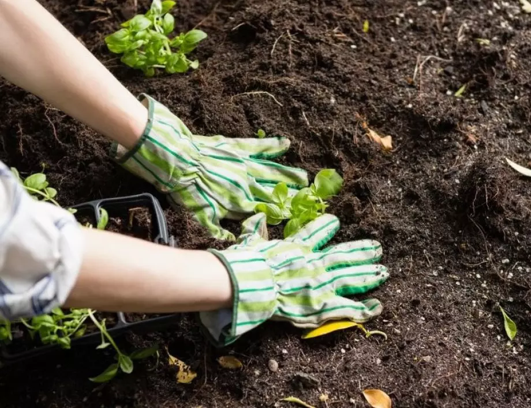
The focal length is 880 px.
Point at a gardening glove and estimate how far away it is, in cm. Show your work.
Position in the image: (208, 169)
Opposite edges: (114, 143), (296, 192)
Span in pixels = √((296 − 114)² + (192 − 143)²) = 188 px
Actual span ≈ 25.2 cm
Distance = focal length × actual span ÷ span in pixels = 880 × 25.2 ÷ 188 = 118.0 cm
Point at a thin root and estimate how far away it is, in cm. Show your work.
Position in the image: (259, 93)
Opposite edges: (234, 95), (283, 105)
Span in pixels = √((283 − 234)² + (105 − 95)²) = 50 px
Actual span ≈ 7.4 cm
Distance = focal length × actual span ÷ span in pixels = 880 × 7.4 ÷ 50 = 130.2 cm
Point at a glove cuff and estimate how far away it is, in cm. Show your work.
Position in the image: (245, 296)
Opposite edges: (224, 344), (259, 252)
Span in pixels = √((259 − 224)² + (344 − 252)²) = 98 px
Actual span ≈ 11.5 cm
Distance = focal length × actual span ÷ span in pixels = 880 × 11.5 ÷ 98 = 103.3 cm
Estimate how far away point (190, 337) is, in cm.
109.4
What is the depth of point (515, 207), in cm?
119.3
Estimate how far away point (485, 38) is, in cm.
139.5
